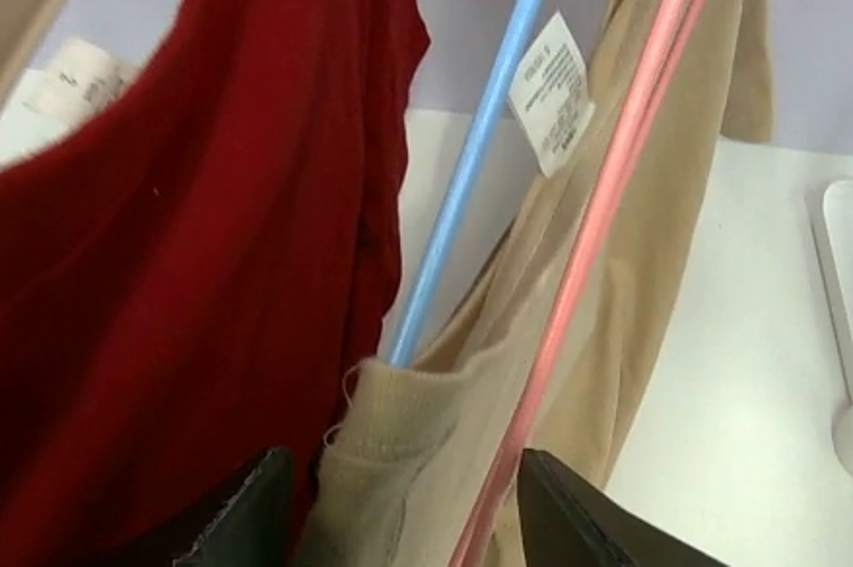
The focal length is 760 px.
The lateral shift required before the jaws line up with the cloth near (405, 465) is 1 millimetre to the right.
The side offset from the fingertips to the red t-shirt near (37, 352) works out to 51 millimetres to the left.
